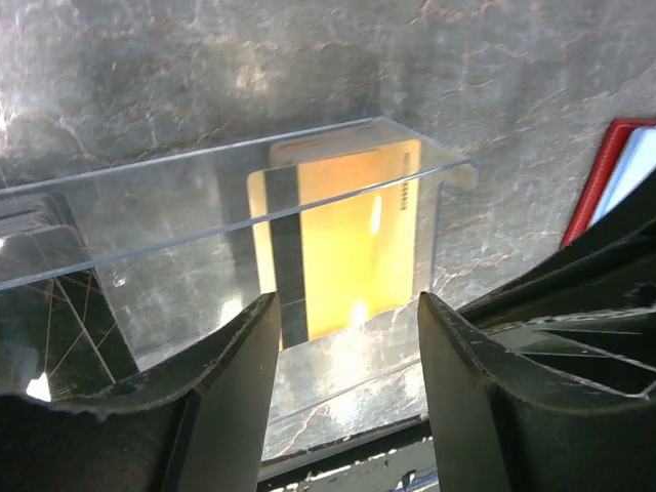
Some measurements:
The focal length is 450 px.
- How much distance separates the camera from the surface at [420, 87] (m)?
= 0.201
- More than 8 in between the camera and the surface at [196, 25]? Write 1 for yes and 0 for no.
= 0
